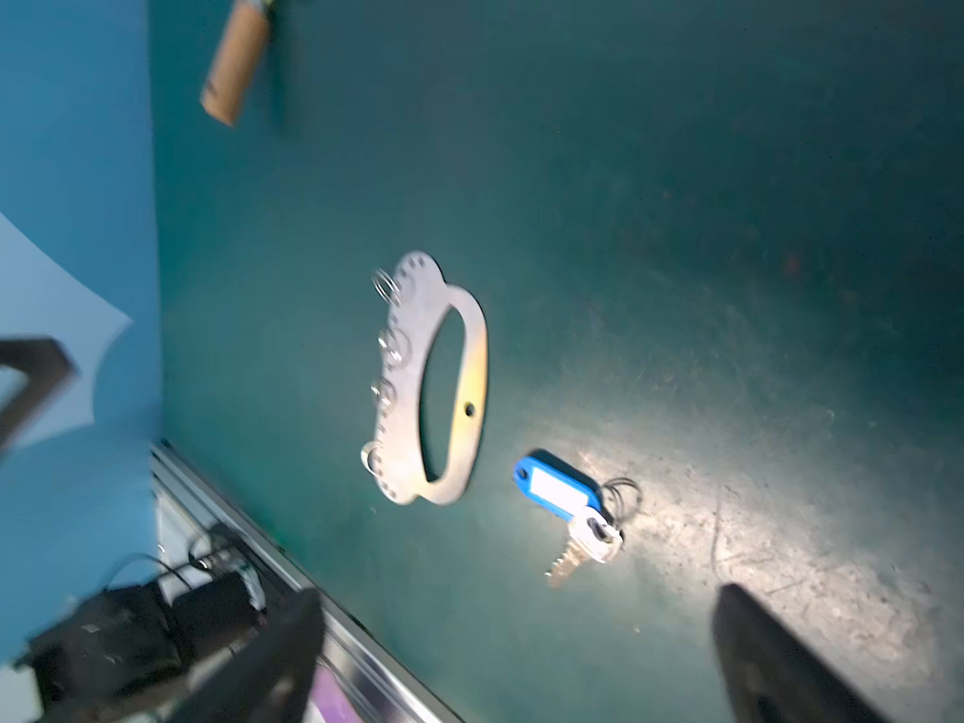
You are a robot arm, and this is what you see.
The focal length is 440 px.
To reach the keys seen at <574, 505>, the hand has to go right.
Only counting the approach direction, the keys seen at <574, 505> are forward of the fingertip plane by 9.8 centimetres.
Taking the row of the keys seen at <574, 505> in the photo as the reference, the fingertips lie below it.
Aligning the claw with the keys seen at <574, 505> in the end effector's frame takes 3.2 centimetres to the right and 6.9 centimetres down.
